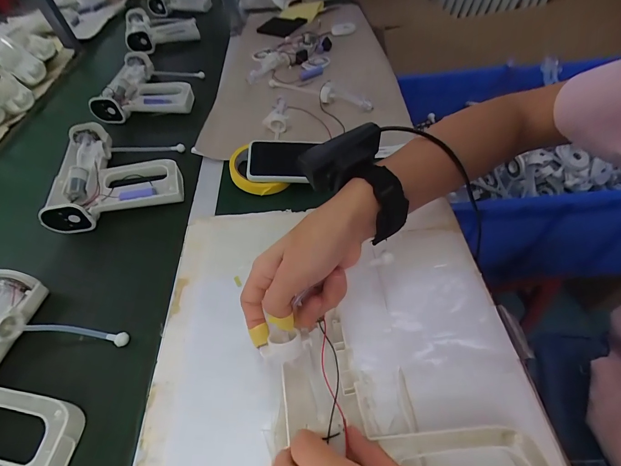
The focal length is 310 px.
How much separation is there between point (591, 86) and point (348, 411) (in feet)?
1.116

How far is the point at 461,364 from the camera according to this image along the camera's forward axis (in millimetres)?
288

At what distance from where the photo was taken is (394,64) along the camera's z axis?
0.907 metres

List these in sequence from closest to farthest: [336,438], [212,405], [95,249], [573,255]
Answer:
[336,438] < [212,405] < [95,249] < [573,255]

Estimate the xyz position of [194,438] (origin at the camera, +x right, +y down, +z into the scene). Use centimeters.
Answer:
(-9.8, 17.3, 26.4)

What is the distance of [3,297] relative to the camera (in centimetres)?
35.7

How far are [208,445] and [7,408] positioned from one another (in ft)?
0.632

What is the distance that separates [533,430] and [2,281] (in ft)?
1.846

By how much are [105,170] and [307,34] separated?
60.9cm

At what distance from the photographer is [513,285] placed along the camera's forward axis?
62.3cm

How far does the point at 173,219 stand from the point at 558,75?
0.791 m

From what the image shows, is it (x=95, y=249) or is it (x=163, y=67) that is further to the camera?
(x=163, y=67)

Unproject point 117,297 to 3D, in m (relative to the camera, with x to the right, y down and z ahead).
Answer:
(-0.243, 0.081, 0.395)

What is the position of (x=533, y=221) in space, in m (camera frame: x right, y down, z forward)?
(0.335, -0.017, 0.472)

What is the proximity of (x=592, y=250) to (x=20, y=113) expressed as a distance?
3.938 ft

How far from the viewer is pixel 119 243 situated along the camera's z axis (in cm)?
44.4

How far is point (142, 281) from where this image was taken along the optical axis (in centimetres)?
41.3

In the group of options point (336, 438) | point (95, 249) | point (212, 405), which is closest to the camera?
point (336, 438)

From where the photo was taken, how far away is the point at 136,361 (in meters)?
0.334

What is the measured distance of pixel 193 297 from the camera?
348 millimetres

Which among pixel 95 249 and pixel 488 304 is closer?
pixel 488 304

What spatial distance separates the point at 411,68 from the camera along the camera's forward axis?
3.269 ft

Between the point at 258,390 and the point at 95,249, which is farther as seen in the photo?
the point at 95,249
